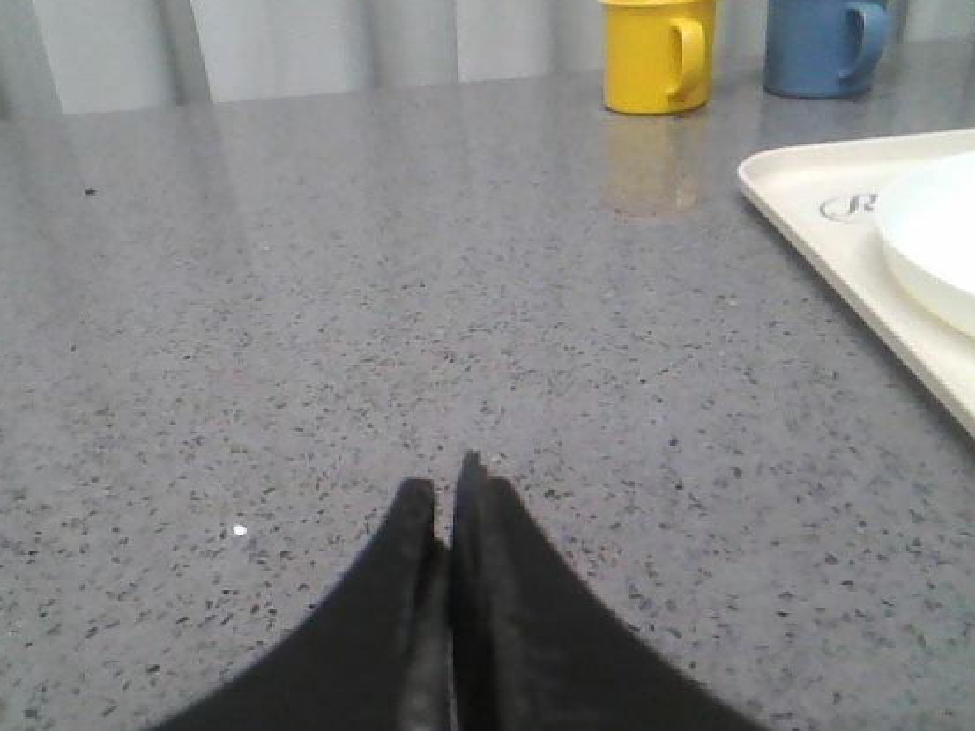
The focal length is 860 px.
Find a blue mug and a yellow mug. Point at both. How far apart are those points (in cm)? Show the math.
Blue mug: pixel (829, 22), depth ≈ 52.5 cm
Yellow mug: pixel (660, 25), depth ≈ 52.1 cm
Offset in the image plane ≈ 10.2 cm
Depth offset = 52.5 - 52.1 = 0.4 cm
Distance = sqrt(offset in the image plane^2 + depth offset^2) = sqrt(10.2^2 + 0.4^2) = 10.2 cm
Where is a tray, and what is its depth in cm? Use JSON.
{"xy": [817, 189], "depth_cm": 40.4}
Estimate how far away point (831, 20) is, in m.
0.52
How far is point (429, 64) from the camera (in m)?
0.69
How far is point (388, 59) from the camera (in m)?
0.69
